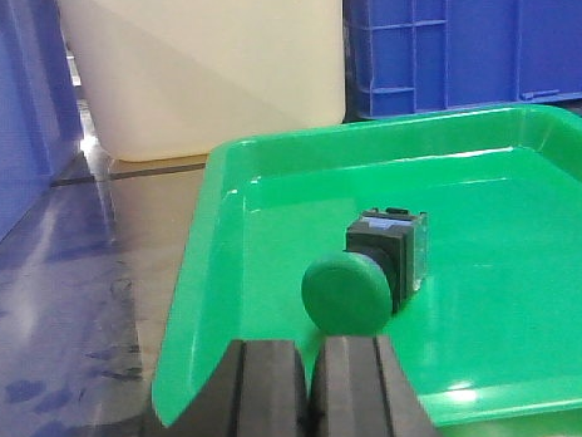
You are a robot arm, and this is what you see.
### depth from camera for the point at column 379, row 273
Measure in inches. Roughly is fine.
10in

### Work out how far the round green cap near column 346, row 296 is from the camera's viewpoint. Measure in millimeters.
252mm

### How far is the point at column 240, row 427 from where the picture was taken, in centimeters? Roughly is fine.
8cm

